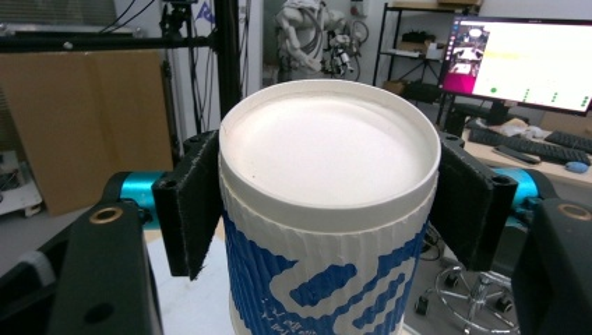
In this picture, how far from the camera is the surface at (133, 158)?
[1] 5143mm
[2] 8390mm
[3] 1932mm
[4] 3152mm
3
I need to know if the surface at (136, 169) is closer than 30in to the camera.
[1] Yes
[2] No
2
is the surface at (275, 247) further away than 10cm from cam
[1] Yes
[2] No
2
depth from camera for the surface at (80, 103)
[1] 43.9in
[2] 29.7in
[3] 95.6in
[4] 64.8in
4
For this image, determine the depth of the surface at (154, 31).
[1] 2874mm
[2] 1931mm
2
